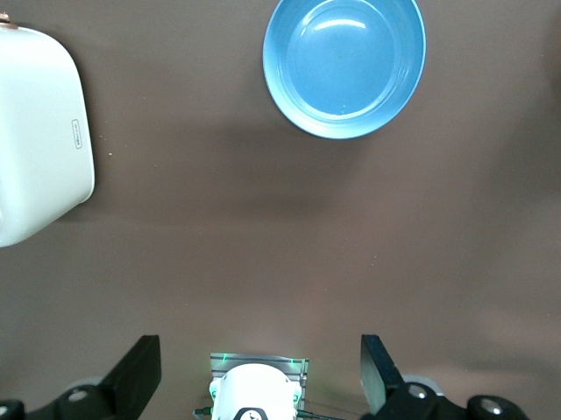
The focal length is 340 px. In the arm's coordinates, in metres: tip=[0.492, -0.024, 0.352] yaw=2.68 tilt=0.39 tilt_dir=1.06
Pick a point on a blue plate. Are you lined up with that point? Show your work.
Blue plate: pixel (344, 66)
Going straight down, the gripper lands at: (280, 142)
Error right in the image ≈ 0.086 m
Error up in the image ≈ 0.100 m
Image right, in the arm's axes = (cos(yaw), sin(yaw)) = (cos(2.68), sin(2.68)) = (-0.895, 0.445)
Image up, in the arm's axes = (-sin(yaw), cos(yaw)) = (-0.445, -0.895)
Move = error right × image right + error up × image up = 0.086 × (-0.895, 0.445) + 0.100 × (-0.445, -0.895) = (-0.121, -0.051) m
Target = tip + move = (0.492, -0.024) + (-0.121, -0.051) = (0.371, -0.075) m
Length of the move = √((-0.121)² + (-0.051)²) = 0.131 m
Lined up (within 0.02 m)? 0.131 ≥ 0.02, so no
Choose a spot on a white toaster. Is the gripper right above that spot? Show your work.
White toaster: pixel (35, 131)
Going straight down, the gripper lands at: (280, 142)
Error right in the image ≈ -0.259 m
Error up in the image ≈ 0.050 m
Image right, in the arm's axes = (cos(yaw), sin(yaw)) = (cos(2.68), sin(2.68)) = (-0.895, 0.445)
Image up, in the arm's axes = (-sin(yaw), cos(yaw)) = (-0.445, -0.895)
Move = error right × image right + error up × image up = -0.259 × (-0.895, 0.445) + 0.050 × (-0.445, -0.895) = (0.210, -0.160) m
Target = tip + move = (0.492, -0.024) + (0.210, -0.160) = (0.702, -0.184) m
Length of the move = √(0.210² + (-0.160)²) = 0.264 m
Lined up (within 0.02 m)? 0.264 ≥ 0.02, so no
